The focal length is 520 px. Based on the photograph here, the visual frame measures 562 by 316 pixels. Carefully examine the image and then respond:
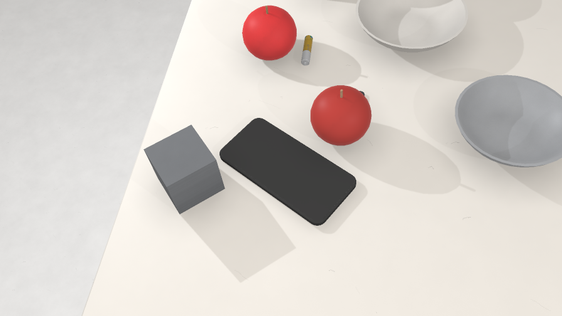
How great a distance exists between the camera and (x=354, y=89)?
0.539 metres

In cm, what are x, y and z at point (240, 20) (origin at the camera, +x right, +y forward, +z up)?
(-5.4, 69.5, 18.5)

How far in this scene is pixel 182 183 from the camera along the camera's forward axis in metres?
0.496

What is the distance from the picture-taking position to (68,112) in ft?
5.261

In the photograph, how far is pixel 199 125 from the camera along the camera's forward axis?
596 mm

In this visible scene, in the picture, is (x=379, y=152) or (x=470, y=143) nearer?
(x=470, y=143)

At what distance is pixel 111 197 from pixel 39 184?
222 millimetres

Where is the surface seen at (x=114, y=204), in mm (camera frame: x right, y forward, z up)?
(-452, 1401, -125)

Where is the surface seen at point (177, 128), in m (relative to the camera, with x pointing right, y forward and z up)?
(-0.120, 0.595, 0.034)

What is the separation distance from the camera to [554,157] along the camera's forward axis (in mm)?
510

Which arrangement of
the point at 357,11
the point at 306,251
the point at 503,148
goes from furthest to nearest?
1. the point at 357,11
2. the point at 503,148
3. the point at 306,251

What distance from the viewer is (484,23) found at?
2.163 feet

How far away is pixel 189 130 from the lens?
1.718ft

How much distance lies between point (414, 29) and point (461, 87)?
106mm

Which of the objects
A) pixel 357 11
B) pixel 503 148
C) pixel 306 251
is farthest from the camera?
pixel 357 11

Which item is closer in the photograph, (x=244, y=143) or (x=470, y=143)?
(x=470, y=143)

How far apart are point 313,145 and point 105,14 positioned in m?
1.545

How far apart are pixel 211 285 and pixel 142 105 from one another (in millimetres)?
1205

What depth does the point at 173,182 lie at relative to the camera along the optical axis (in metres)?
0.489

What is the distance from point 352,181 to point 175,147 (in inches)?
7.19

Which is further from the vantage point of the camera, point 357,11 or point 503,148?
point 357,11

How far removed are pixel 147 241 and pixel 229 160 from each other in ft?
0.392

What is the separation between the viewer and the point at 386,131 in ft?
1.878
